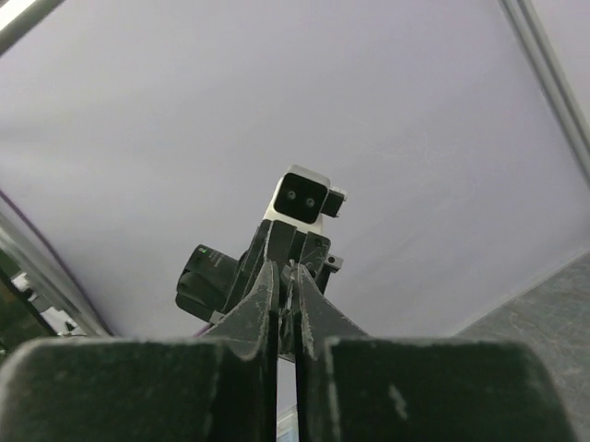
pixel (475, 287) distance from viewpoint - 79cm
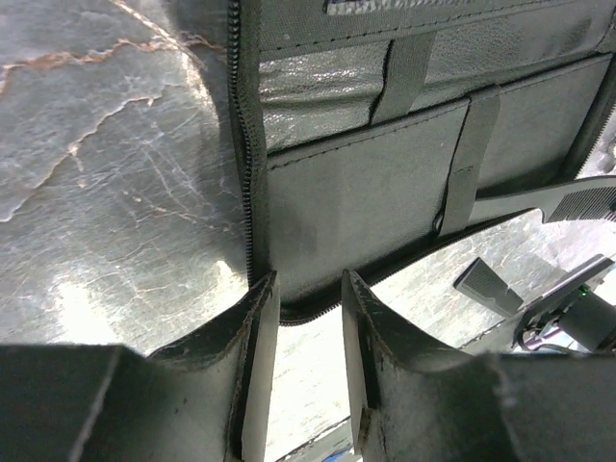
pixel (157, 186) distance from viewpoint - 11cm
